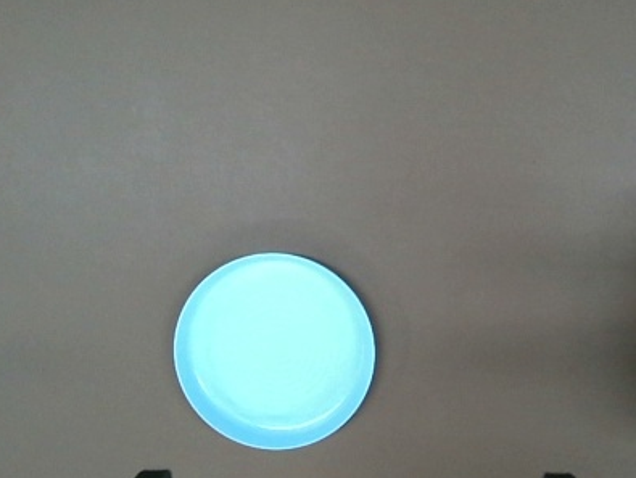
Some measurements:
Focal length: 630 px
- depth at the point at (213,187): 60 centimeters.
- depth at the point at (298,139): 59 centimeters.
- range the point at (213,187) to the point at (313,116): 11 centimeters.
